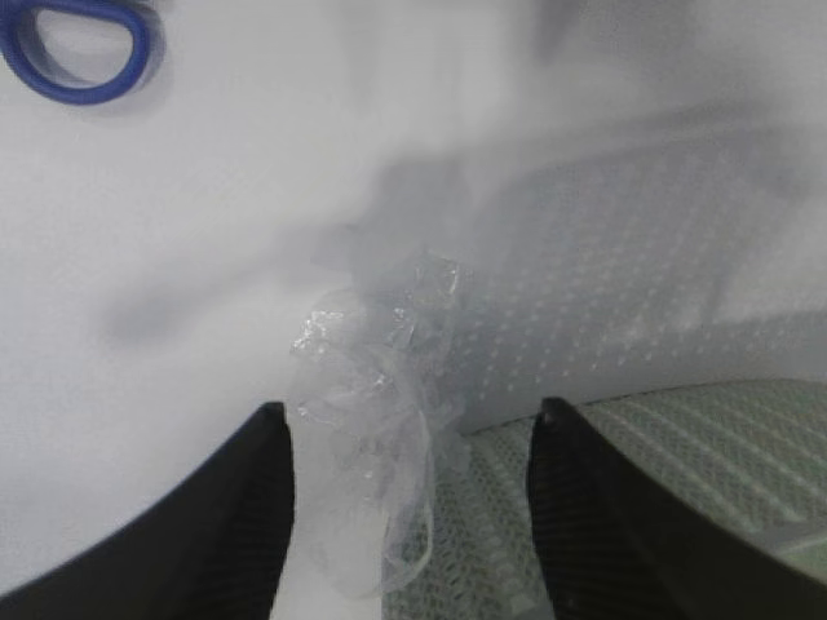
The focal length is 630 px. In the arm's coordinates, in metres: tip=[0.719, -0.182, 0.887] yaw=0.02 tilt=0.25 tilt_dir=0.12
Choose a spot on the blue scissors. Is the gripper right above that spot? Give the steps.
Blue scissors: at (18, 35)
Where the gripper would land: (338, 264)
Gap right in the picture: about -0.076 m
Gap up in the picture: about 0.066 m
Picture right, in the arm's axes = (cos(yaw), sin(yaw)) = (cos(0.02), sin(0.02)) = (1.000, 0.020)
Picture up, in the arm's axes = (-sin(yaw), cos(yaw)) = (-0.020, 1.000)
Move = gap right * picture right + gap up * picture up = -0.076 * (1.000, 0.020) + 0.066 * (-0.020, 1.000) = (-0.077, 0.064) m
Goal = tip + move = (0.719, -0.182) + (-0.077, 0.064) = (0.642, -0.118) m
Length of the move = sqrt((-0.077)^2 + 0.064^2) = 0.100 m
Lined up (within 0.02 m)? 0.100 >= 0.02, so no
